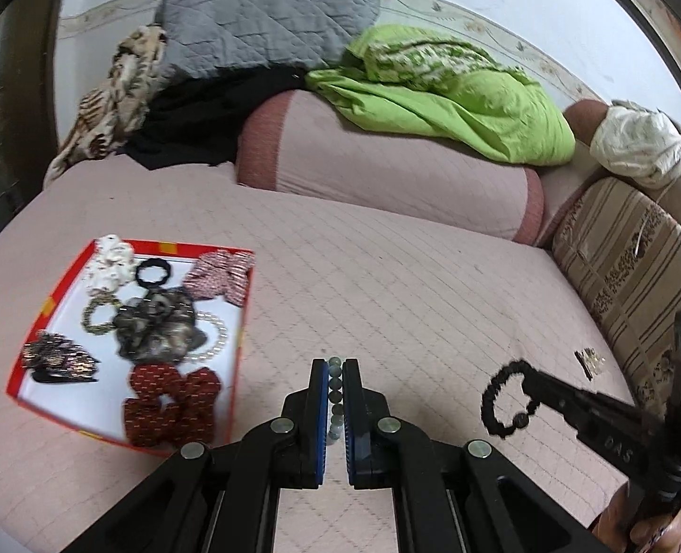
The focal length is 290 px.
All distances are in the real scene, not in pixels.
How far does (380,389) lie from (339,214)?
358mm

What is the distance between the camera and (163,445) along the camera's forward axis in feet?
0.568

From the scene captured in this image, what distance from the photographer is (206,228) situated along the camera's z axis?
0.431 metres

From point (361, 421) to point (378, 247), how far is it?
422mm

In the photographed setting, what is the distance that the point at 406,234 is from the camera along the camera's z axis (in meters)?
0.544

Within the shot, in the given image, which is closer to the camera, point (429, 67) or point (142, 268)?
point (142, 268)

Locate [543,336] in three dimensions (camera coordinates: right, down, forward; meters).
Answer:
(0.358, 0.099, 0.412)

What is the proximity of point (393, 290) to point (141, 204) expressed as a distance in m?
0.473

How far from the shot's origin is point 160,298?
23.8 centimetres

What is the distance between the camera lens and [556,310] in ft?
1.572

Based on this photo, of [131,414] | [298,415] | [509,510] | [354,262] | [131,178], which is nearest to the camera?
[509,510]

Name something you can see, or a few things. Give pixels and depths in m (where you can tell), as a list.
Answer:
- quilted bed cover [386, 307]: 0.386 m
- bead bracelet [336, 392]
- red box [224, 366]: 0.261 m

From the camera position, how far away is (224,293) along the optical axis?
322mm

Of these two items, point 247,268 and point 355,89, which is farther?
point 355,89

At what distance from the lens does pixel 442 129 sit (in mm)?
551

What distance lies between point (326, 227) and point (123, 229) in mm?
358

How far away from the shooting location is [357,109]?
0.510m

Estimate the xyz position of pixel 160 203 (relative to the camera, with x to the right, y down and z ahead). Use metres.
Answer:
(-0.330, -0.140, 0.452)
